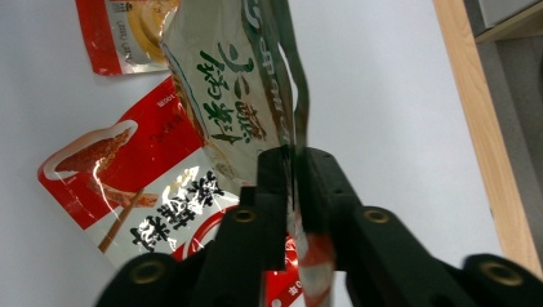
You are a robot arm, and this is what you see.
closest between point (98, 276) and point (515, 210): Point (98, 276)
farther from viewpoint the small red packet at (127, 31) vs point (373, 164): Point (373, 164)
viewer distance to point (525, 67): 134 cm
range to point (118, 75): 24 cm
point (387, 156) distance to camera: 31 cm
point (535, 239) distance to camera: 121 cm
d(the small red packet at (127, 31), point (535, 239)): 167 cm
